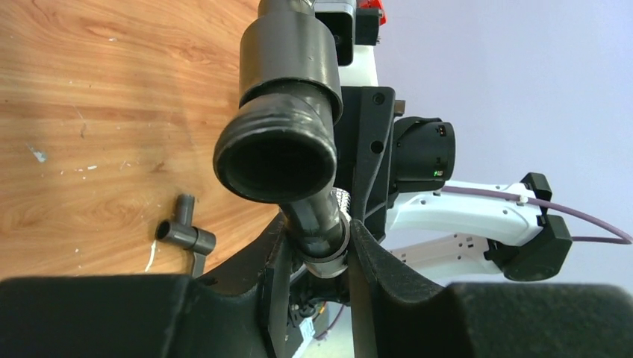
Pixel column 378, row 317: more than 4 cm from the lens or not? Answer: yep
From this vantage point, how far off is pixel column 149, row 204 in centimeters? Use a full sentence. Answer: Pixel column 149, row 204 is at a depth of 35.4 cm.
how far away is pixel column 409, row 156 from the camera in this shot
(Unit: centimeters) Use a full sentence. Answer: The depth of pixel column 409, row 156 is 28.8 cm.
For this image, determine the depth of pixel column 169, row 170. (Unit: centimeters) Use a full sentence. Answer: The z-distance from the camera to pixel column 169, row 170 is 38.9 cm.
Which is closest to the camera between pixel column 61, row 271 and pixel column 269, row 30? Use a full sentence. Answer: Of pixel column 61, row 271 and pixel column 269, row 30, the lower depth value goes to pixel column 269, row 30.
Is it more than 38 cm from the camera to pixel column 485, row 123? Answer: yep
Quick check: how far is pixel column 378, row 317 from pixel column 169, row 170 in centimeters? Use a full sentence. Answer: Pixel column 169, row 170 lies at a distance from pixel column 378, row 317 of about 38.0 cm.
